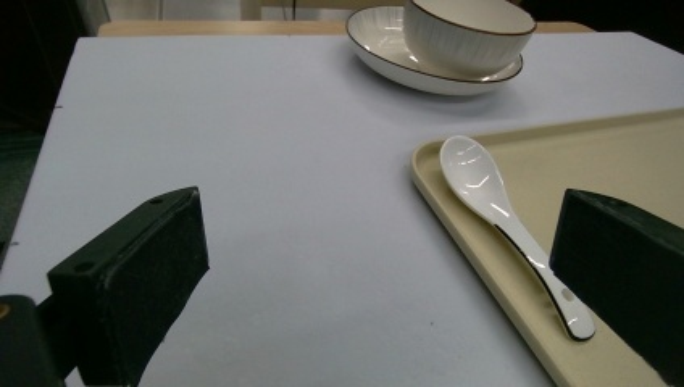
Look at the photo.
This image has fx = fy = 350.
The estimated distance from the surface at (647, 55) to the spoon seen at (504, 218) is 50.8 centimeters.
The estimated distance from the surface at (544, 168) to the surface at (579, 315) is 12.8 centimeters.
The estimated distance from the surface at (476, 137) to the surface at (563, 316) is 14.0 centimeters.
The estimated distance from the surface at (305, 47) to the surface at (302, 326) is 30.5 centimeters.
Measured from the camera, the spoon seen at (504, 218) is 20.9 centimeters away.
